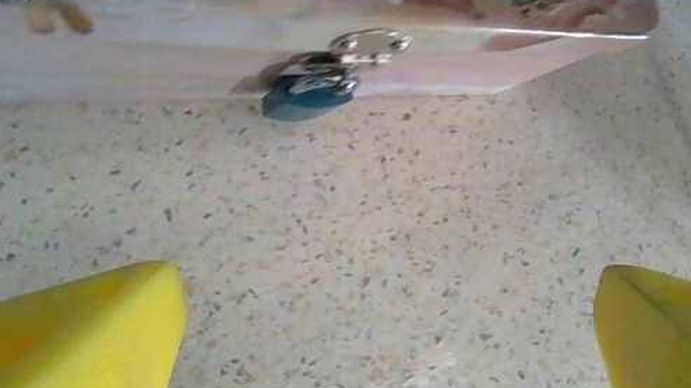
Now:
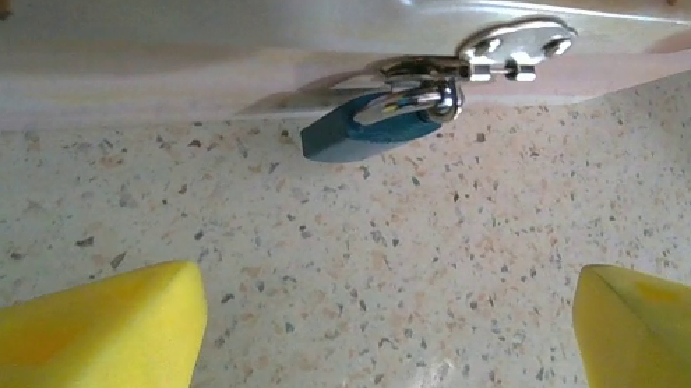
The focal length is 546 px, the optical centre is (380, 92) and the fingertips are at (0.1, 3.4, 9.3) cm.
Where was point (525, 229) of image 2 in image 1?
[440, 187]
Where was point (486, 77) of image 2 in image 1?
[355, 63]
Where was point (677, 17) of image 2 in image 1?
[483, 27]
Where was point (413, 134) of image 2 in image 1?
[332, 103]
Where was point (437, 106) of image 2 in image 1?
[340, 84]
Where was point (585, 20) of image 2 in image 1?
[411, 29]
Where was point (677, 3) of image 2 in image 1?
[484, 18]
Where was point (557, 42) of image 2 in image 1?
[398, 42]
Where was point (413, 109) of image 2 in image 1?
[325, 85]
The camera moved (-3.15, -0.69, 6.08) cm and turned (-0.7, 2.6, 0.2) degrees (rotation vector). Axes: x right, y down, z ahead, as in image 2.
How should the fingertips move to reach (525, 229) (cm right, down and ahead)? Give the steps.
In image 1: (440, 187)
Lens distortion: small
Without the rotation = (440, 187) rotated by (0.7, -2.6, -0.2) degrees = (415, 180)
Shift in x = 415 - 525 = -110 px
Pixels from centre = 415 - 380 = 35 px
Depth = (focal length · move right - pixels from centre · move ahead) / shift = (546 · (-3.15) - 35 · 6.08) / (-110) = (-1719.9 - 212.8) / (-110) = -1932.7 / (-110) = 17.6 cm
Right of the camera = (x - centre x) · depth / focal length = (525 - 380) · 17.6 / 546 = 4.7 cm
Down from the camera = (y - centre y) · depth / focal length = (229 - 92) · 17.6 / 546 = 4.4 cm
From the fingertips = (right, down, depth) - fingertips = (4.7, 4.4, 17.6) - (0.1, 3.4, 9.3) = (4.6, 1.0, 8.3) cm
Would closing now pinch that exact spot? no
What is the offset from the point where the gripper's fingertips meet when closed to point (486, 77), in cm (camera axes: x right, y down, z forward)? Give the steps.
In image 1: (355, 63)
Lens distortion: small
Without the rotation = (355, 63) rotated by (0.7, -2.6, -0.2) degrees = (330, 56)
Shift in x = 330 - 486 = -156 px
Pixels from centre = 330 - 380 = -50 px
Depth = (focal length · move right - pixels from centre · move ahead) / shift = (546 · (-3.15) - (-50) · 6.08) / (-156) = (-1719.9 - (-304)) / (-156) = -1415.9 / (-156) = 9.1 cm
Right of the camera = (x - centre x) · depth / focal length = (486 - 380) · 9.1 / 546 = 1.8 cm
Down from the camera = (y - centre y) · depth / focal length = (77 - 92) · 9.1 / 546 = -0.2 cm
From the fingertips = (right, down, depth) - fingertips = (1.8, -0.2, 9.1) - (0.1, 3.4, 9.3) = (1.7, -3.6, -0.2) cm
Would closing now pinch that exact spot? no
